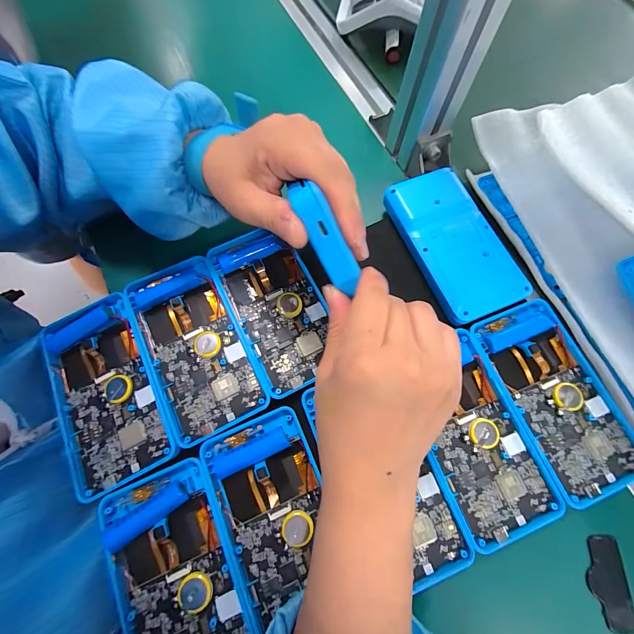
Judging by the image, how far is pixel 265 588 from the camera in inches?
7.94

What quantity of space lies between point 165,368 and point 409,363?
7.37 inches

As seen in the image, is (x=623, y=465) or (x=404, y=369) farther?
(x=623, y=465)

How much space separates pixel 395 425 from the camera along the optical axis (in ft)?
0.50

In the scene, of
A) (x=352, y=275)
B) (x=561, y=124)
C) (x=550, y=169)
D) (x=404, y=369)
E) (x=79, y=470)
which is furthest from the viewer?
(x=550, y=169)

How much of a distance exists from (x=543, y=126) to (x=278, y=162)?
23.6cm

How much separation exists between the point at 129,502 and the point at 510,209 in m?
0.40

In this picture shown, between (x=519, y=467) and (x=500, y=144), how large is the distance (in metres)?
0.28

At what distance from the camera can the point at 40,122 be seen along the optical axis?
23.4 cm

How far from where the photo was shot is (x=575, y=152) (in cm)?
26.9

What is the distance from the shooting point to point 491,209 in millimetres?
310

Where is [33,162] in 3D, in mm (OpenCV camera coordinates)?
(-219, -119, 250)

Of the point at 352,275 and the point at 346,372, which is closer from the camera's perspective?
the point at 346,372

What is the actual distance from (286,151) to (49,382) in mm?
238

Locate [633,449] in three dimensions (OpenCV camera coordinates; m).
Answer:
(0.224, 0.094, 0.229)

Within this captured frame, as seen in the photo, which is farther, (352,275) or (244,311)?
(244,311)

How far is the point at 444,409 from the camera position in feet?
0.52

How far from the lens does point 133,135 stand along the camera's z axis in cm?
19.6

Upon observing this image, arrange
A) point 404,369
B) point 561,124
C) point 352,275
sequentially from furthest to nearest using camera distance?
point 561,124, point 352,275, point 404,369

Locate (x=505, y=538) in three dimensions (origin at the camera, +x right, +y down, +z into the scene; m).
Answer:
(0.122, 0.144, 0.210)

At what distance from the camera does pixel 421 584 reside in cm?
20.2

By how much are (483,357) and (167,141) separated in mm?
262

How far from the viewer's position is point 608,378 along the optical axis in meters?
0.24
